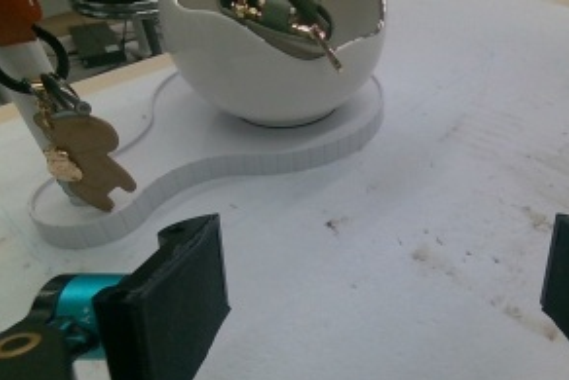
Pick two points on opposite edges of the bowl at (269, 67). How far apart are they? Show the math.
True size ≈ 11.5 cm
Opposite edges: (176, 63), (375, 63)
Apparent size = 375 - 176 = 199 px
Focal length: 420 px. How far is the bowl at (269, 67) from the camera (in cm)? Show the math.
Distance = focal length * true size / apparent size = 420 * 11.5 / 199 = 24.3 cm
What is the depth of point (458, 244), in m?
0.22
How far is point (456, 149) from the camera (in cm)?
28.8
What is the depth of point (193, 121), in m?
0.28
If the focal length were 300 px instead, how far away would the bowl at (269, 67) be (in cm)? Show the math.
Distance = focal length * true size / apparent size = 300 * 11.5 / 199 = 17.3 cm
